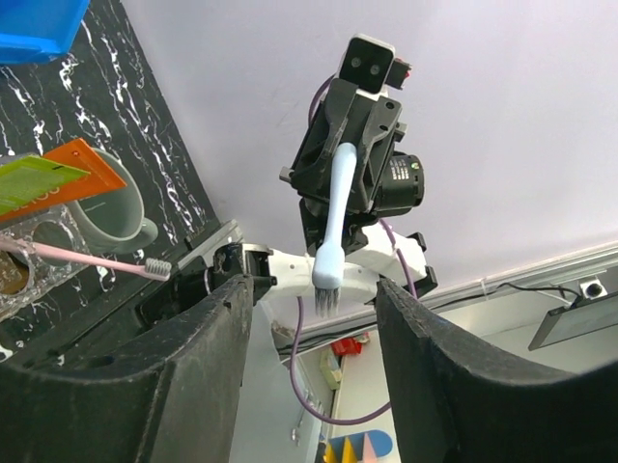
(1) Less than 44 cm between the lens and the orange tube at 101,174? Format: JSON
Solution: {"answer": true}
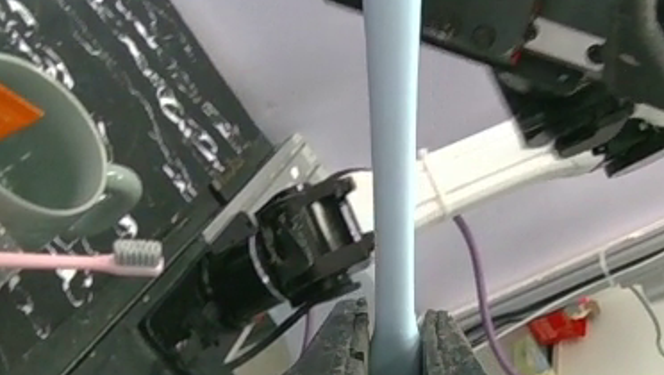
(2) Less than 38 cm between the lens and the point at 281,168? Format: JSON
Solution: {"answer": false}
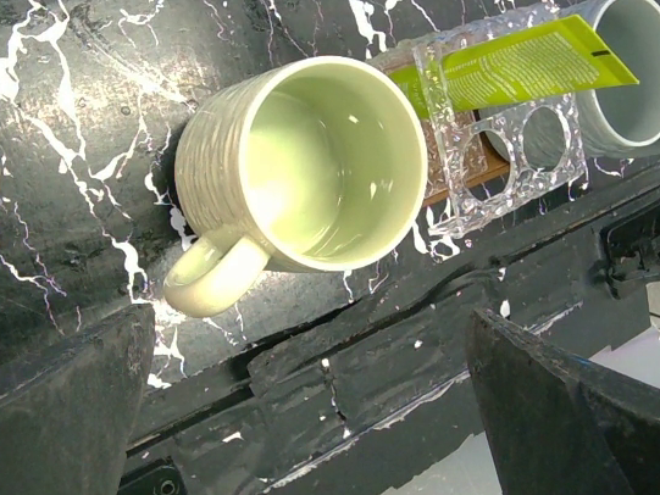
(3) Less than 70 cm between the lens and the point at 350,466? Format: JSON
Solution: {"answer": true}
